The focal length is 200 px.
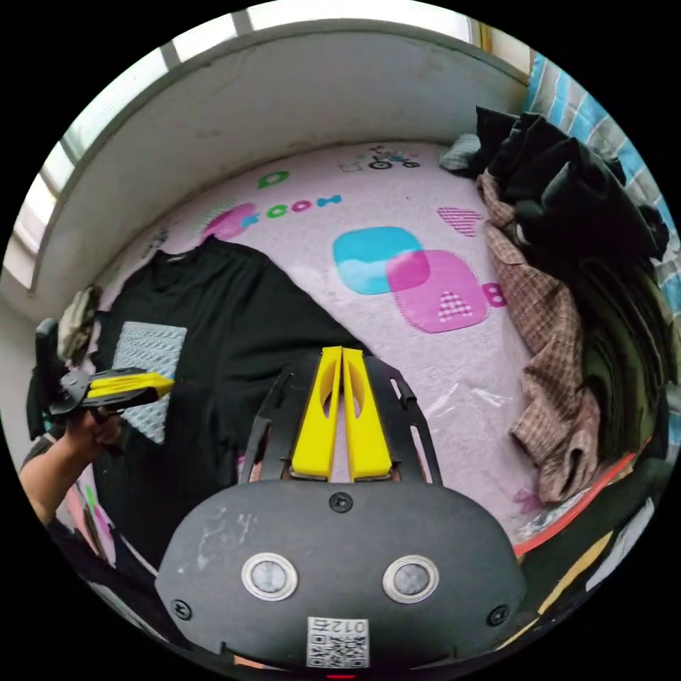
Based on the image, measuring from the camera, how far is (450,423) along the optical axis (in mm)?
223

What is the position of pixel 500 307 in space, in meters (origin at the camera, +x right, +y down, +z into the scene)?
(0.276, -0.067, 0.269)

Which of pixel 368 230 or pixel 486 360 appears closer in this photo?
pixel 486 360

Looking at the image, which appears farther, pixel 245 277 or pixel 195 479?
pixel 245 277

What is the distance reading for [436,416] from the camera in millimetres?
227

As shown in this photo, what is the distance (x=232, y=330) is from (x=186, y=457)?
0.228m

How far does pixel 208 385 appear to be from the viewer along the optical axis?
0.916ft

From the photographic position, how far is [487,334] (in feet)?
0.841

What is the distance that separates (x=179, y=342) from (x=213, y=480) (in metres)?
0.255

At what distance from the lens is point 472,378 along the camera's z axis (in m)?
0.238

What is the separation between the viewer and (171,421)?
0.253 m

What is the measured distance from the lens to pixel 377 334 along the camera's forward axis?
271 millimetres

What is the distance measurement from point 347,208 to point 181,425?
1.770 feet

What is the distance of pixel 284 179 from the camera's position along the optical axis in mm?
473

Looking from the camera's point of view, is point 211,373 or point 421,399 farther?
point 211,373

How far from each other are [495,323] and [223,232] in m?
0.616

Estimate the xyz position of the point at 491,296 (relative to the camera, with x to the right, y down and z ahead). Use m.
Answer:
(0.263, -0.087, 0.278)

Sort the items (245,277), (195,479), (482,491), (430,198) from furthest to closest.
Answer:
(430,198) > (245,277) > (195,479) > (482,491)

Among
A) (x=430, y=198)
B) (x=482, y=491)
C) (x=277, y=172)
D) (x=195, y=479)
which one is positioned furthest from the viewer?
(x=277, y=172)

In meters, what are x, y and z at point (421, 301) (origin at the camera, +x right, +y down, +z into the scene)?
(0.125, -0.069, 0.284)

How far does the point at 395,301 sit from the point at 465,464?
25.1 cm

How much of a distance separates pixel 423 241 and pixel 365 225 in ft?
0.390

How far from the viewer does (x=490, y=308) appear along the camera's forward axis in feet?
0.888
